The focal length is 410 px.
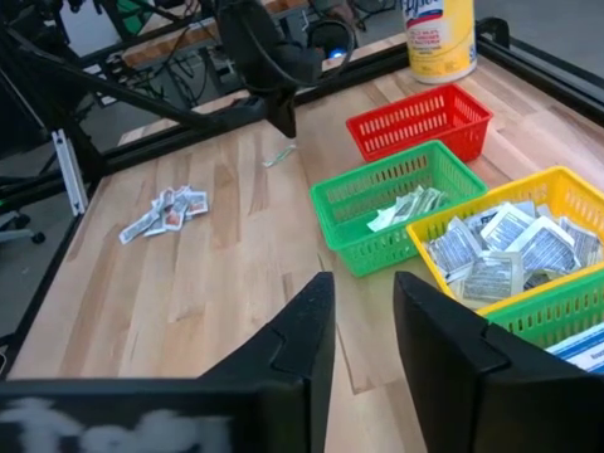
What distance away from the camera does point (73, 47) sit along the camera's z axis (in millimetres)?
1913

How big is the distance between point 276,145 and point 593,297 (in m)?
0.505

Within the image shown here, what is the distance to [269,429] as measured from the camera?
37mm

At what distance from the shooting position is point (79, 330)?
1.589 ft

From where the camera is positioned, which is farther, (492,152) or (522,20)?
(522,20)

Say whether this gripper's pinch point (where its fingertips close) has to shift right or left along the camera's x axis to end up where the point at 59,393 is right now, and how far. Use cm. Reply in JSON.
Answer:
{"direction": "left", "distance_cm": 4.0}

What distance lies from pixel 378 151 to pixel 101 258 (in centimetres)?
40.9

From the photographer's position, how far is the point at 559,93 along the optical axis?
51.0 centimetres

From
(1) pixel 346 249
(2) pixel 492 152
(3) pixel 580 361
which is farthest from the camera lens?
(2) pixel 492 152

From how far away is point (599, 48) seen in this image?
2.222 meters

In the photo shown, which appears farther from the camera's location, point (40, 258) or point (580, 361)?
point (40, 258)

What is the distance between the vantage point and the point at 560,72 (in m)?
2.180

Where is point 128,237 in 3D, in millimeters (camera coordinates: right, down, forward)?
(-243, 15, 597)

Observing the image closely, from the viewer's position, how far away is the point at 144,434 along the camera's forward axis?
3.7 cm

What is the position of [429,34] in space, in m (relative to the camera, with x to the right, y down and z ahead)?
(0.194, -0.290, 0.599)

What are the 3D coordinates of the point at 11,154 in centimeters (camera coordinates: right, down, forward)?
(-256.1, -64.2, 379.4)

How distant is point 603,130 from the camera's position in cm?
44.1

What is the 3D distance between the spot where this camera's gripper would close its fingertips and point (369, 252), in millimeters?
268

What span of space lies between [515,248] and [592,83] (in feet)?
7.551

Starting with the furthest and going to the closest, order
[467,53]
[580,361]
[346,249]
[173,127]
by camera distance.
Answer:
[173,127]
[467,53]
[346,249]
[580,361]

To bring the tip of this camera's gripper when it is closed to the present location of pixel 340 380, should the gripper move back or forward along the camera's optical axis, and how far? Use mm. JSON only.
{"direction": "forward", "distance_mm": 223}

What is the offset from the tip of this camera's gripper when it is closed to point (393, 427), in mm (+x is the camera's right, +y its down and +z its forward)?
(47, 127, 181)

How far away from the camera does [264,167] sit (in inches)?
24.74

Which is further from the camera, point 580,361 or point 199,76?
point 199,76

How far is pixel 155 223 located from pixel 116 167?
10.35 inches

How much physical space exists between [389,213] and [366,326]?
12.7 centimetres

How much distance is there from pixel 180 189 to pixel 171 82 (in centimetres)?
132.9
